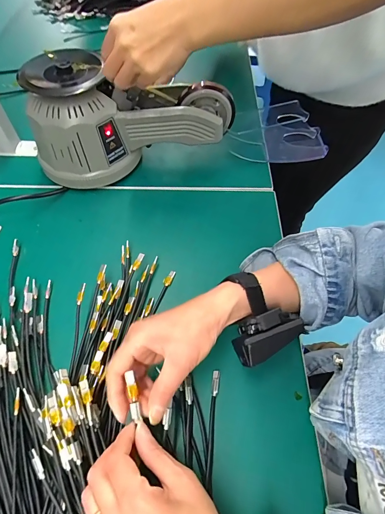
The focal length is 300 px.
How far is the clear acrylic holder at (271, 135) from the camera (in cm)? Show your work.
Endpoints: (228, 142), (320, 129)
Actual size ≈ 15.2 cm
Size in pixels = √((320 - 228)² + (142 - 129)²) = 93 px
Depth = focal length × actual size / size in pixels = 300 × 15.2 / 93 = 49.0 cm
